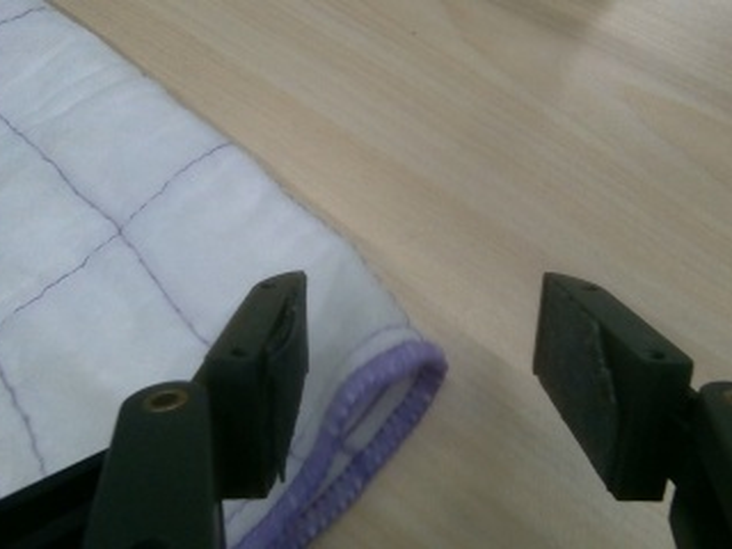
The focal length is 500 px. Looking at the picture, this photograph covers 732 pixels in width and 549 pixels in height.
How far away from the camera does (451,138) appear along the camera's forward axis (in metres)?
0.157

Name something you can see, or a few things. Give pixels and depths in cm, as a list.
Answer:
- cloth (62, 229): 15.6 cm

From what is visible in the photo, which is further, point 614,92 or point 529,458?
point 614,92

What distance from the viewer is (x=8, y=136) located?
17.1 cm

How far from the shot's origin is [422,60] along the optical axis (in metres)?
0.169

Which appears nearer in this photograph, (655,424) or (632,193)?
(655,424)

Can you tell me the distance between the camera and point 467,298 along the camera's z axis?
139 mm

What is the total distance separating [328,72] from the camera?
0.170 meters

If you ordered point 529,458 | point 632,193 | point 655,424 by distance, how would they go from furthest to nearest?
point 632,193, point 529,458, point 655,424

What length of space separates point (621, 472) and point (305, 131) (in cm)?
13.1

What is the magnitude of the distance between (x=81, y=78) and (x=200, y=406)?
164mm

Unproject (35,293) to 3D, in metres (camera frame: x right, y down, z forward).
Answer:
(-0.098, 0.006, 0.150)

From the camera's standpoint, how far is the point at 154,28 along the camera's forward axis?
0.183 m

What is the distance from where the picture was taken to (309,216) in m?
0.149

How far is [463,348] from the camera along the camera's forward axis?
0.134 m

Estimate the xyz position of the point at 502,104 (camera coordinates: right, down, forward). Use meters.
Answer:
(0.044, -0.055, 0.160)

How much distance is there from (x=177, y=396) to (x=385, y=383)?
0.065m

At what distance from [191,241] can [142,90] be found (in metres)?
0.063
